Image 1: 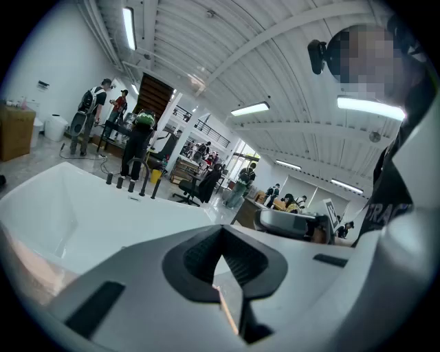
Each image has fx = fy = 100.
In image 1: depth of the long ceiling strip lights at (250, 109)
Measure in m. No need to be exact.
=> I'd estimate 2.0 meters.
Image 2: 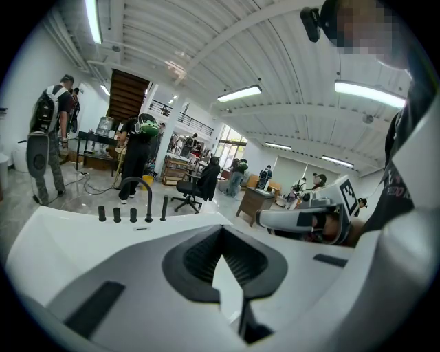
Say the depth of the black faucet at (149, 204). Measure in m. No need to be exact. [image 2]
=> About 0.6 meters from the camera.
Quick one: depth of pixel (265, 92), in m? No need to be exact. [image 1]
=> Estimated at 1.6 meters.
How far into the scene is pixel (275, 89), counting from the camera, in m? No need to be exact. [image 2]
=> Somewhere near 1.6 meters.
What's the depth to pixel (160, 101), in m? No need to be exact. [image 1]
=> Its depth is about 3.0 meters.
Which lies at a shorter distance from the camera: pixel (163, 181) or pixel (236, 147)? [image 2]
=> Looks like pixel (163, 181).
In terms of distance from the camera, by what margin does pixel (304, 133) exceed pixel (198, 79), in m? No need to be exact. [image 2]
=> Roughly 0.7 meters.
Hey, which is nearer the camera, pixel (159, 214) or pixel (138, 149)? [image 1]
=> Pixel (159, 214) is closer to the camera.
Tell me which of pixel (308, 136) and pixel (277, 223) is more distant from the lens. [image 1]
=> Pixel (308, 136) is farther.
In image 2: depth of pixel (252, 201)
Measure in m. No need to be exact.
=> I'd say 2.0 meters.
